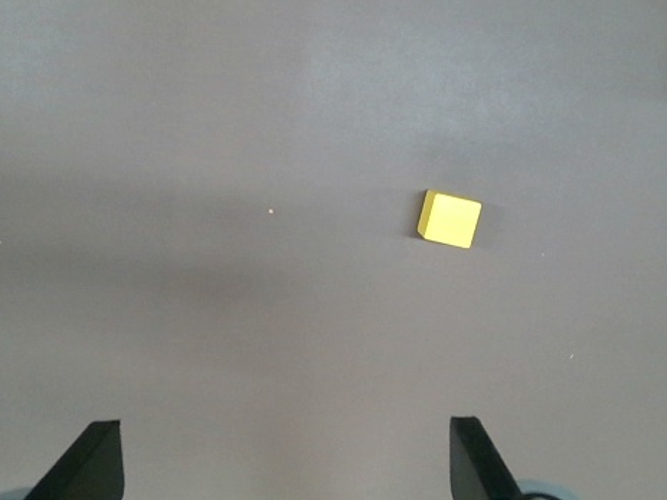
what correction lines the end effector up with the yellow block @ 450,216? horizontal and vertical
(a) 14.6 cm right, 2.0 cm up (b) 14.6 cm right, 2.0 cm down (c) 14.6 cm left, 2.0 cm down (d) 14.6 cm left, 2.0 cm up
a

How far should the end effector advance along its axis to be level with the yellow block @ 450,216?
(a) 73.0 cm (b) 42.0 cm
b

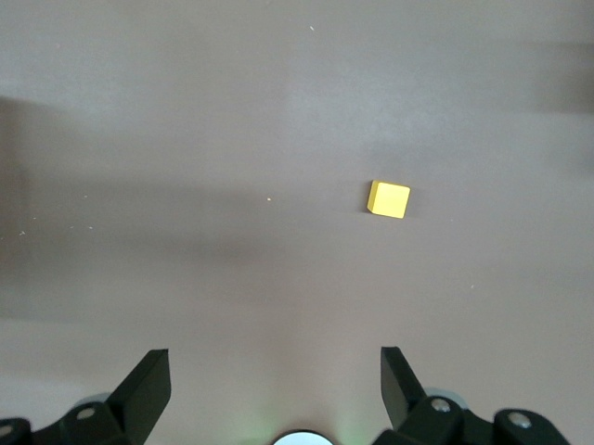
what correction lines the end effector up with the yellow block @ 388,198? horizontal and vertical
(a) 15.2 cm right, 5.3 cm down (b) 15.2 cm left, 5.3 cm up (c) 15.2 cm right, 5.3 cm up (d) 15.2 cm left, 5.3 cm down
c

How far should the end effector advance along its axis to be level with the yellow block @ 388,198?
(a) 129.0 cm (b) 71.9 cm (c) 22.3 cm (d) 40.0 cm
d

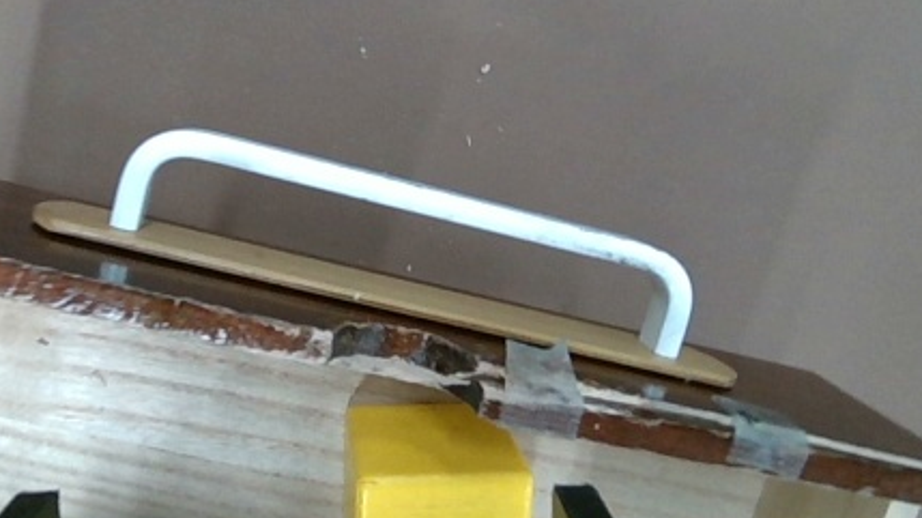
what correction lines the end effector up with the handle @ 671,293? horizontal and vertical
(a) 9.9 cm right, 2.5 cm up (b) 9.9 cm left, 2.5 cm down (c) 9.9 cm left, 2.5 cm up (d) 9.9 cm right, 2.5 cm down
a

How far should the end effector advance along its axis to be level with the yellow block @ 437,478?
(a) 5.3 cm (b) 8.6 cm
a

